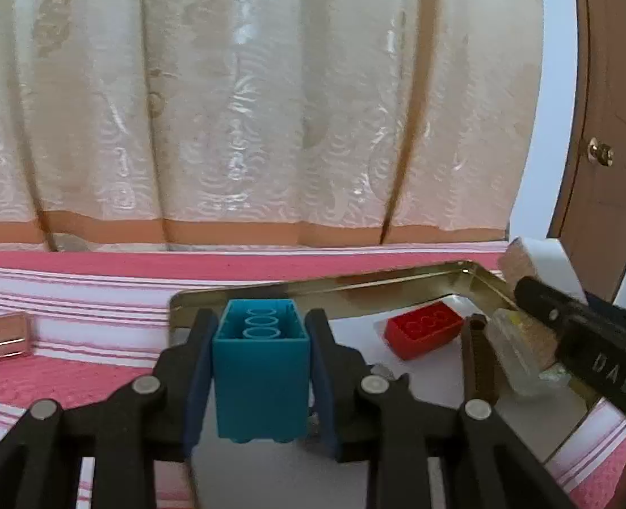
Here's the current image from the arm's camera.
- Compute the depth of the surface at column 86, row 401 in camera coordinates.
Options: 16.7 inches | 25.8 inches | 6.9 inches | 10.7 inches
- 6.9 inches
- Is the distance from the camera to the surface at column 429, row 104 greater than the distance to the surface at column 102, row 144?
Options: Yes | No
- Yes
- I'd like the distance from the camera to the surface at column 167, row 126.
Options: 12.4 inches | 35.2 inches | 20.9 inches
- 12.4 inches
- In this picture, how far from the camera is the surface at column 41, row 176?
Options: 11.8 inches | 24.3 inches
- 11.8 inches
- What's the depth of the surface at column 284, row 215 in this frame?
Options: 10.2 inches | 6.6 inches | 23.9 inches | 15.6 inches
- 15.6 inches
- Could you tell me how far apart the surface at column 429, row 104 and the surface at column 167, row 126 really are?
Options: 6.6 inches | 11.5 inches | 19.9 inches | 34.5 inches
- 11.5 inches
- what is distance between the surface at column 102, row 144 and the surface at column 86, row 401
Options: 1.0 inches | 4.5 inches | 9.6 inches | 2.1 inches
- 9.6 inches
